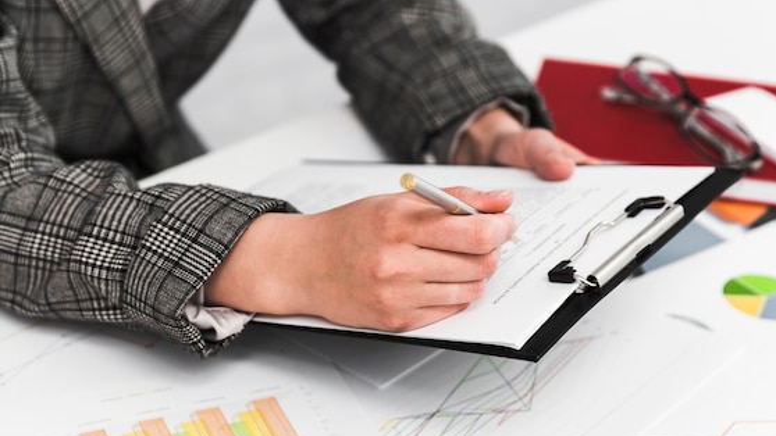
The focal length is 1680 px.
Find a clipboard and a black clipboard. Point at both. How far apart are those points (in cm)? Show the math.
Clipboard: at (570, 293), depth ≈ 83.3 cm
Black clipboard: at (572, 302), depth ≈ 83.4 cm
Gap across the image ≈ 0.4 cm
Depth gap = 83.4 − 83.3 = 0.1 cm
Straight-line distance = √(gap across the image² + depth gap²) = √(0.4² + 0.1²) = 0.4 cm
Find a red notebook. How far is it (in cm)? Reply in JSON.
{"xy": [671, 145], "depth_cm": 107.0}
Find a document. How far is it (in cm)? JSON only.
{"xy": [523, 256], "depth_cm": 87.1}
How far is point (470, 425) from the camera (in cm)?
85.4
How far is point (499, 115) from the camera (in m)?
1.065
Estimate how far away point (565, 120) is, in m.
1.110
